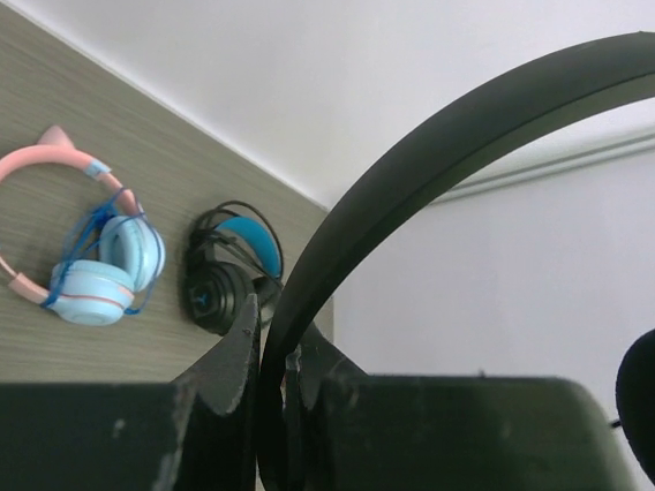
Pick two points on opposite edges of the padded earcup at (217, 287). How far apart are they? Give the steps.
Physical span ≈ 9.4 cm
Opposite edges: (194, 321), (234, 264)
Apparent span = √((234 − 194)² + (321 − 264)²) = 70 px
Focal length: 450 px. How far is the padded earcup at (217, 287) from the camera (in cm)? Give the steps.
Distance from the camera = focal length × physical span ÷ apparent span = 450 × 9.4 ÷ 70 = 60.4 cm
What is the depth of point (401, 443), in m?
0.032
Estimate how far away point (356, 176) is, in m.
0.904
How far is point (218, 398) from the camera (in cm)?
7.5
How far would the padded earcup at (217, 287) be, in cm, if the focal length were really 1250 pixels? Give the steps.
Distance from the camera = focal length × physical span ÷ apparent span = 1250 × 9.4 ÷ 70 = 167.9 cm
